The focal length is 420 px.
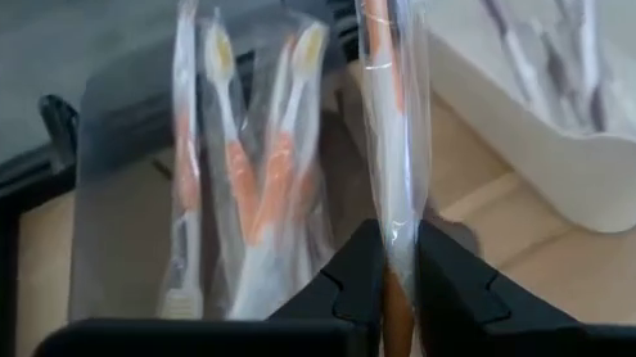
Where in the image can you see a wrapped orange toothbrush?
[383,85]

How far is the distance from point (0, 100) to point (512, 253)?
2.260m

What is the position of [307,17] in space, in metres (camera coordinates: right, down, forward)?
(-0.005, -0.089, 0.228)

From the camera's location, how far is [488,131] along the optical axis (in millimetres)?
240

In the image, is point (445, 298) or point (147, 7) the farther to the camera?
point (147, 7)

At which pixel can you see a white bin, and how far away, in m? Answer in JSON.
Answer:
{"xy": [608, 162], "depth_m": 0.161}

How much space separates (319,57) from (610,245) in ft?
0.592

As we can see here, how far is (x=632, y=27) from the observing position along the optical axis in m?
0.250

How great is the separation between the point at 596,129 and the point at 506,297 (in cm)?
19.1

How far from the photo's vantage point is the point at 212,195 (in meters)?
0.206

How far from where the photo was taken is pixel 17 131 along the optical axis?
5.723 feet

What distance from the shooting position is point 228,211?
200 mm

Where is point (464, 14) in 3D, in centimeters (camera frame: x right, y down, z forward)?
(9.7, -10.9, 26.4)

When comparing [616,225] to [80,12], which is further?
[80,12]

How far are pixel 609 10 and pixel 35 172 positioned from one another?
40.2cm

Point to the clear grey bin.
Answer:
(134, 189)

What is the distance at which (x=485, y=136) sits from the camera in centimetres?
24.9

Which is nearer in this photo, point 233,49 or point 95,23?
point 233,49

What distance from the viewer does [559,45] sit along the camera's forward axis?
0.224 meters

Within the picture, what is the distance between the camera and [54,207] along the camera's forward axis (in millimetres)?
299
